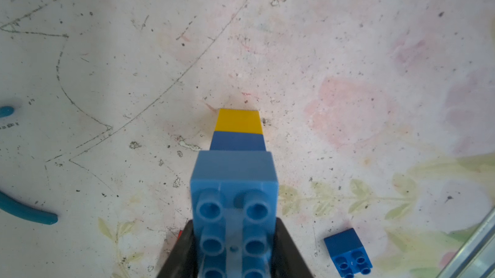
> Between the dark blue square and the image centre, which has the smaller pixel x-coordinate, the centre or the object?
The centre.
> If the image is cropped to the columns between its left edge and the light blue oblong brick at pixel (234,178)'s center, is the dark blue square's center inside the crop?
No.
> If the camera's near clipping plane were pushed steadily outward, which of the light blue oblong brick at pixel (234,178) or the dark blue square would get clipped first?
The light blue oblong brick.
